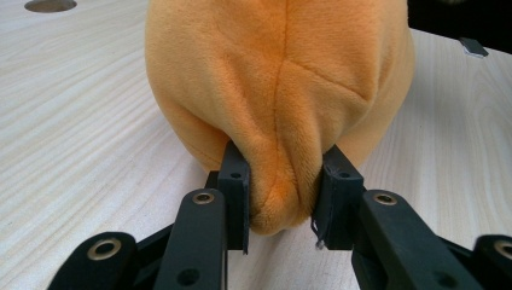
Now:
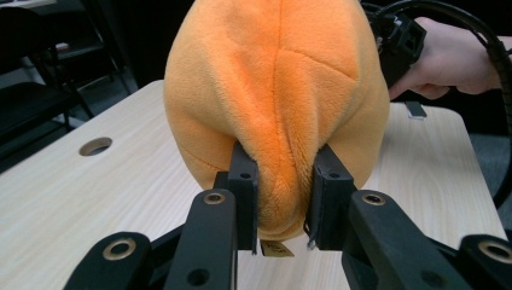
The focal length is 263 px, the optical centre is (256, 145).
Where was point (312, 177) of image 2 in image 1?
on the gripper
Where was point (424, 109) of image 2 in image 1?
[484, 48]
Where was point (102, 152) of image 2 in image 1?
[60, 12]
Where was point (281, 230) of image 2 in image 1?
moved
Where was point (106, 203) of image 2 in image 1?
[52, 65]
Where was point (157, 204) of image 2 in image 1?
[128, 79]
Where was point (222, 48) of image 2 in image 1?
moved
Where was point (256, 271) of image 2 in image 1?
hidden
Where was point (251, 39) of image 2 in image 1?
moved
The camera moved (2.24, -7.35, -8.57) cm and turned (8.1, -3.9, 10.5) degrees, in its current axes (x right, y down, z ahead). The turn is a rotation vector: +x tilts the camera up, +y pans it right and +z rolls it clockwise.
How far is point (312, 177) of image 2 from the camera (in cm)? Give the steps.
Same point in image 1: it moves with the camera, so can't triangulate
Depth ≈ 8.5 cm
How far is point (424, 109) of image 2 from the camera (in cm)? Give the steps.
Same point in image 1: (484, 48)
Lens distortion: small
Without the rotation = (484, 48) rotated by (-8.1, 3.9, -10.5) degrees = (485, 43)
Shift in y = 43 − 109 = -66 px
Pixels from centre = 43 − 145 = -102 px
Depth = (focal length × move down − pixels from centre × move ahead) / shift = (263 × (-7.35) − (-102) × (-8.57)) / (-66) = (-1933.05 − 874.14) / (-66) = -2807.19 / (-66) = 42.5 cm
